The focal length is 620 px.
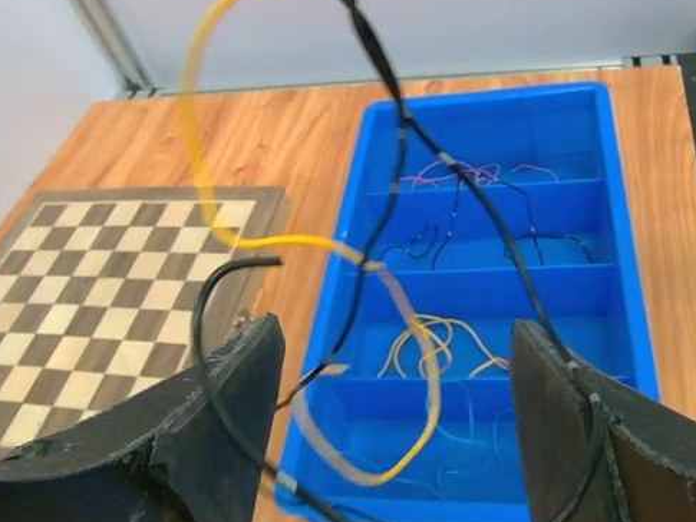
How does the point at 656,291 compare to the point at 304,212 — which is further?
the point at 304,212

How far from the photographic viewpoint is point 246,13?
77.6cm

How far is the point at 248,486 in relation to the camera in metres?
0.117

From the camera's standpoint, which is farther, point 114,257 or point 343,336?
point 114,257

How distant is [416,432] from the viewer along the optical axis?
0.412m

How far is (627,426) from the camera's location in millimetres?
81

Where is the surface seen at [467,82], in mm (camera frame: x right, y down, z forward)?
(132, -196, 671)

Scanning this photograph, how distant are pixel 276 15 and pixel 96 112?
0.262m

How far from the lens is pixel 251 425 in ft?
0.385

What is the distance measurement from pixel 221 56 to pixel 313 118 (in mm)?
222

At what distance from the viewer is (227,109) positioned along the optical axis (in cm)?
74.7

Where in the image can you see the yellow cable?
(184, 111)

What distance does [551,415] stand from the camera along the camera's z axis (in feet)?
0.353

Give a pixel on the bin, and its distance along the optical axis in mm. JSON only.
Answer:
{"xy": [469, 102], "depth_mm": 508}

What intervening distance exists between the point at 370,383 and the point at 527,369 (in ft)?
0.881

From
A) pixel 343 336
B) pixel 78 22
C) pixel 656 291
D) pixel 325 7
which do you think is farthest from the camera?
pixel 78 22

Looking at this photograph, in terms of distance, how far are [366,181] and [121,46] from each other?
52.2 centimetres

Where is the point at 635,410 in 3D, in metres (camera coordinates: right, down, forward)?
(0.043, 0.022, 0.088)

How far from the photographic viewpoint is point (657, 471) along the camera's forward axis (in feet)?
0.212
